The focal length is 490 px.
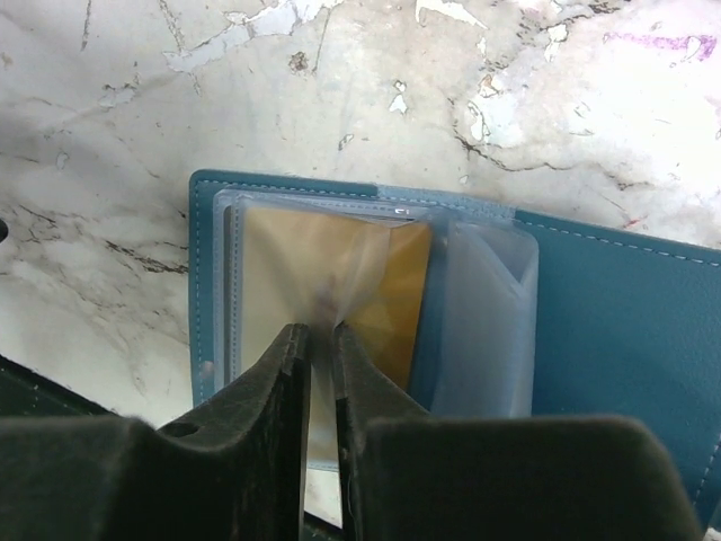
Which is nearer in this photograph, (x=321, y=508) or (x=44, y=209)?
(x=44, y=209)

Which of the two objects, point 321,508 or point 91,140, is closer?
point 91,140

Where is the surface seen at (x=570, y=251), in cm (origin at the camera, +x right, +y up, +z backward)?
(5.7, 0.5, -13.6)

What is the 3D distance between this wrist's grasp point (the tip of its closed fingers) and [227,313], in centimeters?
3.4

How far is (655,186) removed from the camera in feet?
0.451

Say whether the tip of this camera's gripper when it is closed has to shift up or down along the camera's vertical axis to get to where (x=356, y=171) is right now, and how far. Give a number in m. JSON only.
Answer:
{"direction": "up", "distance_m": 0.049}

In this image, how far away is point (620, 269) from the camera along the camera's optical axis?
133 mm

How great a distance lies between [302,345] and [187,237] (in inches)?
2.43

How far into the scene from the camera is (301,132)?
0.471 ft

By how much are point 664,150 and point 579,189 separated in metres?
0.023

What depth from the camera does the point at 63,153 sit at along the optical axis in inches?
6.07

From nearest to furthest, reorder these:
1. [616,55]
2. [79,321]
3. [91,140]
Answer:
[616,55] < [91,140] < [79,321]

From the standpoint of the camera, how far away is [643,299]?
0.133 meters

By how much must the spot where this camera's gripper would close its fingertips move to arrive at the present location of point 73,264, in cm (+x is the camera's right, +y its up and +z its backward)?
(-8.9, 2.2, -1.8)

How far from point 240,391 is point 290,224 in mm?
62

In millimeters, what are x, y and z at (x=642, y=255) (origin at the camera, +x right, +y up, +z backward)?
(74, 4, -131)

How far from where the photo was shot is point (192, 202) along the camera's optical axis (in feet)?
0.505

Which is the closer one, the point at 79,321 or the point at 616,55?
the point at 616,55

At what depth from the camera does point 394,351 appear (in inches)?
5.78

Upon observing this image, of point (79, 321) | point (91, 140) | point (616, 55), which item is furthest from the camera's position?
point (79, 321)

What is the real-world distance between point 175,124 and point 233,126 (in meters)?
0.019

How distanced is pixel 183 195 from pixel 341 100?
0.059 metres

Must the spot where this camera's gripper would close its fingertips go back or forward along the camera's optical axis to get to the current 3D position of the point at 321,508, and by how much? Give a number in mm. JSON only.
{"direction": "forward", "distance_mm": 40}

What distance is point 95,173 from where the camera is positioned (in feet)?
0.509

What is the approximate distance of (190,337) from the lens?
17.0cm

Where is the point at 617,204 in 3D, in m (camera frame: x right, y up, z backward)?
(0.072, 0.019, -0.140)

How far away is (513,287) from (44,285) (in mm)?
160
